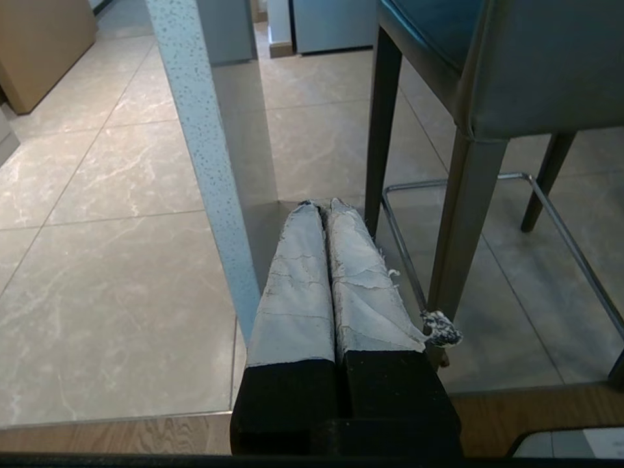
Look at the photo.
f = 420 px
point (542, 245) distance to camera (cm): 107.8
point (38, 140) distance to camera (cm): 162.1
point (523, 397) distance to camera (cm): 79.1
point (68, 21) distance to camera (cm): 218.3
point (481, 147) distance to camera (cm): 43.2
